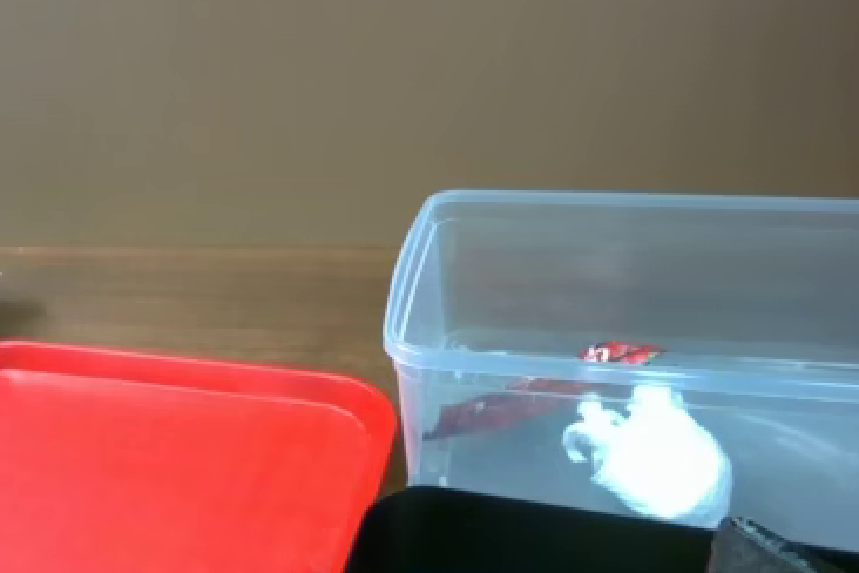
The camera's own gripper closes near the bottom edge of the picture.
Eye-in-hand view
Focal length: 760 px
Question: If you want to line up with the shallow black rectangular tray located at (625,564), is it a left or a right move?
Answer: right

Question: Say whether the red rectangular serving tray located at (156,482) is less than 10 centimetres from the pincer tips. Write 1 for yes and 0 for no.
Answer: 0

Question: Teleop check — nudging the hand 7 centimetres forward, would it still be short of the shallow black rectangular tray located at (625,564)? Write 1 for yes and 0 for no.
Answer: 1

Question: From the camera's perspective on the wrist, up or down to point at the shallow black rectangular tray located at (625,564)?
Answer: down

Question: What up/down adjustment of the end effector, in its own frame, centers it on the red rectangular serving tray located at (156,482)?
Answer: down: 18.4 centimetres

